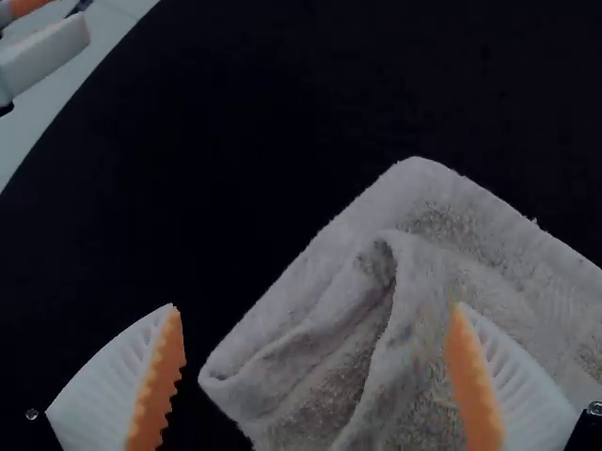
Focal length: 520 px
### How much distance separates the camera from the spot at pixel column 403, row 363?
a. 13.0cm
b. 7.7cm
a

### Please tell me whether the spot at pixel column 546, row 119 or the spot at pixel column 276, row 365 is farther from the camera.
a. the spot at pixel column 546, row 119
b. the spot at pixel column 276, row 365
a

### Now determine: the spot at pixel column 467, row 101 or the spot at pixel column 553, row 365, which is farther from the camera?
a. the spot at pixel column 553, row 365
b. the spot at pixel column 467, row 101
b

### Find the depth of the spot at pixel column 362, row 171.
a. 23.5cm
b. 113.9cm
c. 10.7cm
d. 51.8cm
a

